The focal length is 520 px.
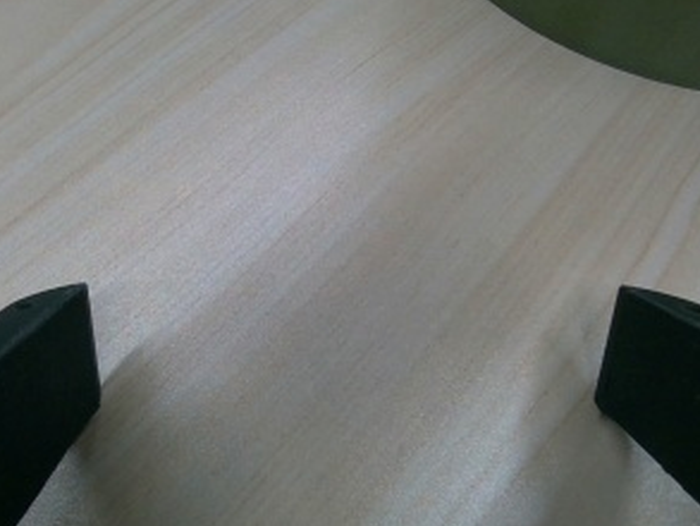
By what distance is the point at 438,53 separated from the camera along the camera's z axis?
14.4 centimetres

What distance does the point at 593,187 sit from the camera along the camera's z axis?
0.127m

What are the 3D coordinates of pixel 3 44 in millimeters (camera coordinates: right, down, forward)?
(-95, -60, 134)

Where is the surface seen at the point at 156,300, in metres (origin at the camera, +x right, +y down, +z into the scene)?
(-0.041, 0.008, 0.105)

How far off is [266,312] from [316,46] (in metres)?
0.078

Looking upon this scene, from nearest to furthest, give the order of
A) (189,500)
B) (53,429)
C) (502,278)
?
(53,429)
(189,500)
(502,278)

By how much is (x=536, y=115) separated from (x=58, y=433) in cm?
12.6

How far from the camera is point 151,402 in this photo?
0.314 ft

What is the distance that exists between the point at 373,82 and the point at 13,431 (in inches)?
4.47

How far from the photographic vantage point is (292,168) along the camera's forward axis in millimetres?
123

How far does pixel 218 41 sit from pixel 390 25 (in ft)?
0.158

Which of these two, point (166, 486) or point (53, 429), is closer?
point (53, 429)

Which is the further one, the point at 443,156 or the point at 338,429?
the point at 443,156

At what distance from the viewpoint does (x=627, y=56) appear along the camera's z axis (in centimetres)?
14.1

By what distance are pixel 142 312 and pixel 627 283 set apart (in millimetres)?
103

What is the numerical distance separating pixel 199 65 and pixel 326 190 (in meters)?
0.052

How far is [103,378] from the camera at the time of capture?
0.318ft

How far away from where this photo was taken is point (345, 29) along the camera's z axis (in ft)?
0.477

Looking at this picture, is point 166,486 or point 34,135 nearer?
point 166,486

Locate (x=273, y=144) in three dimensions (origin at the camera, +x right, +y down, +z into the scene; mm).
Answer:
(-19, -29, 125)

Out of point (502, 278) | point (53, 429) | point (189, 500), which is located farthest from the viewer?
point (502, 278)

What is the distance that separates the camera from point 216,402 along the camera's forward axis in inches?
3.82

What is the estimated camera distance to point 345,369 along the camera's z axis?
102 millimetres
